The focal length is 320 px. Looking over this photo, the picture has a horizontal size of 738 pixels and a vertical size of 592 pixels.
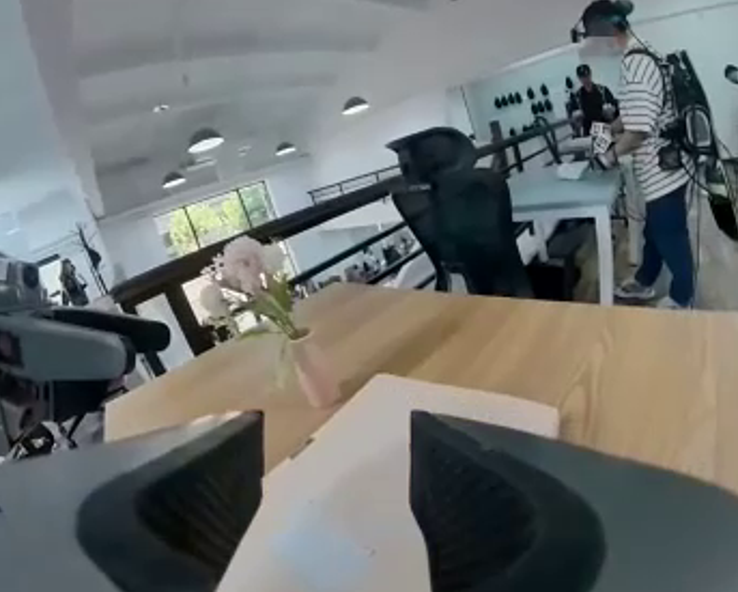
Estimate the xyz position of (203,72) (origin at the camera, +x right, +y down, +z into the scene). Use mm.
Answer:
(-2562, -3475, 3948)

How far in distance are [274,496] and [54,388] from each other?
234mm

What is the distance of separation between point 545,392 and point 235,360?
668mm

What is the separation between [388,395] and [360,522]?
175 mm

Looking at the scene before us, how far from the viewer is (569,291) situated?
1.137 metres

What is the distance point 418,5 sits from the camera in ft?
14.683

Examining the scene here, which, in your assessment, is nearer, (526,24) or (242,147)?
(526,24)

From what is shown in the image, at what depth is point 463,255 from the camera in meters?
1.106

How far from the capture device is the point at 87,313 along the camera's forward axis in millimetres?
206

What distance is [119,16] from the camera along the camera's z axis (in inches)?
83.45

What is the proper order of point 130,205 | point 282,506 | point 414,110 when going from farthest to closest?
point 414,110 → point 130,205 → point 282,506

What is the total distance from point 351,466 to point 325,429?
0.073m

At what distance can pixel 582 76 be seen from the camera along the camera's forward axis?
2.962 metres

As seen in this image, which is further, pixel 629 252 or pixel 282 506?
pixel 629 252

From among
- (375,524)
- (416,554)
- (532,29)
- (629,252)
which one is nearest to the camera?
(416,554)

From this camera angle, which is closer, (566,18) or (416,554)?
(416,554)

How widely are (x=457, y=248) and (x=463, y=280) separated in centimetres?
13.1

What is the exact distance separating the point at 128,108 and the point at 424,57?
5582mm

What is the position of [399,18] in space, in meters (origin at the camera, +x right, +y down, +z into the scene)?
(0.678, -5.137, 4.786)

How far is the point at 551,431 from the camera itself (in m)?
0.293

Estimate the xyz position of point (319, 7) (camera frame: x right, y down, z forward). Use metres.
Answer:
(-0.659, -4.281, 3.689)

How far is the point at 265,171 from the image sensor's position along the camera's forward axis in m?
5.718

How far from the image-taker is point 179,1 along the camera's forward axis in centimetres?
238.8
